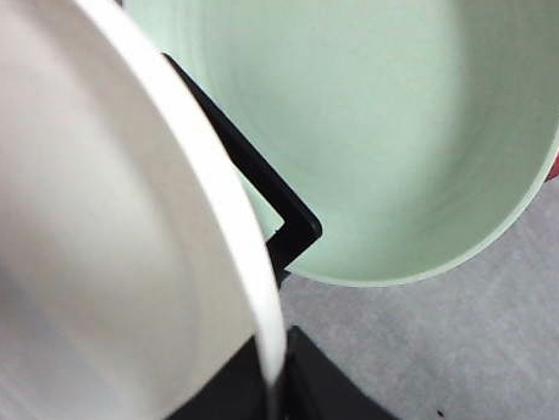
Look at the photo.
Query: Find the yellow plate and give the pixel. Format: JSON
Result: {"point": null}
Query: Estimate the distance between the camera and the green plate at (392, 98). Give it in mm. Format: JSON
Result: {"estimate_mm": 223}
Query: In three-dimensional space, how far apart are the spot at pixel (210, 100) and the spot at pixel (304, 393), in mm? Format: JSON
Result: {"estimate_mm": 180}
